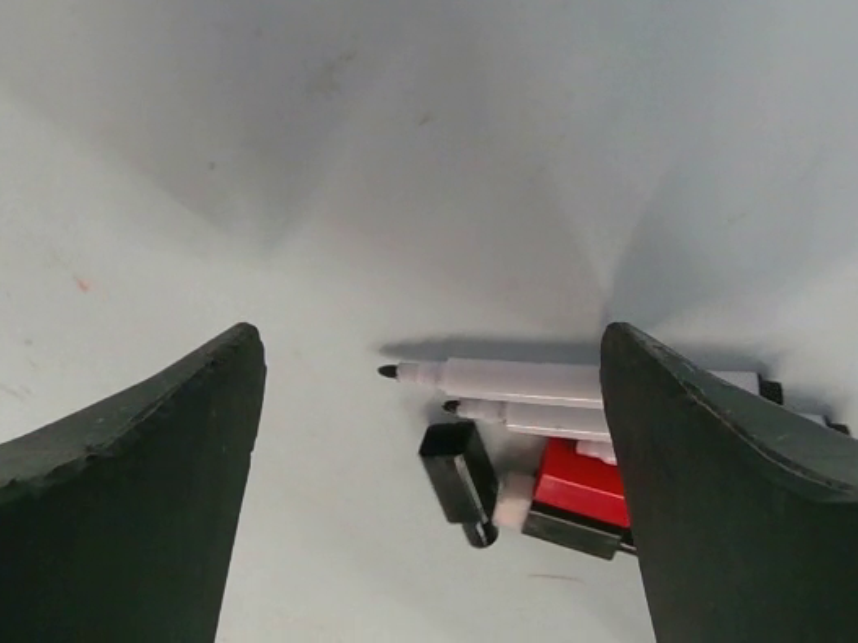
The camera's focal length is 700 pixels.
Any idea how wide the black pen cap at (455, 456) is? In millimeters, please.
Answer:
15
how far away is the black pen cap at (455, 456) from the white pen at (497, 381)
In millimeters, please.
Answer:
21
